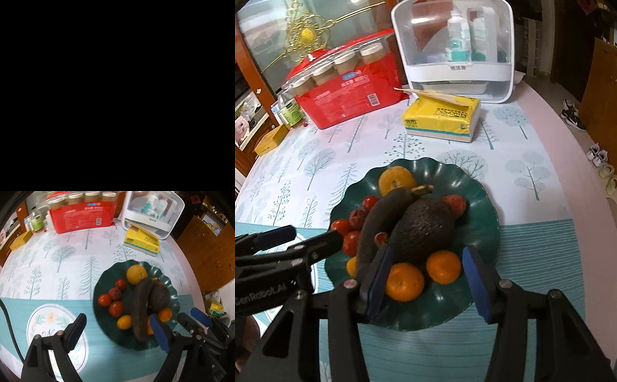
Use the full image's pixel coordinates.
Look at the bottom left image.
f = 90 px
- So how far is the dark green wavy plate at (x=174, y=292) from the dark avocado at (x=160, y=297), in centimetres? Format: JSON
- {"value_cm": 9.1}
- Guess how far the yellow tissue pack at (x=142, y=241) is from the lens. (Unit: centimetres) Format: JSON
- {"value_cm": 27.1}
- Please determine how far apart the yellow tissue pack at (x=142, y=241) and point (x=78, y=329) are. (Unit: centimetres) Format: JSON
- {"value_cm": 30.9}
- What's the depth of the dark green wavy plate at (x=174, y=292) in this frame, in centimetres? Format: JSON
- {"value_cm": 23.3}
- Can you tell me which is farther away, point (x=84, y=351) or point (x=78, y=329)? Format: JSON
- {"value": "point (x=84, y=351)"}
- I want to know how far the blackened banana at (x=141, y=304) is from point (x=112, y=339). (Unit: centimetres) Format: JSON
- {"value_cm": 9.2}
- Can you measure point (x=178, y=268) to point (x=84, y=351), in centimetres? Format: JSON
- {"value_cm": 44.4}
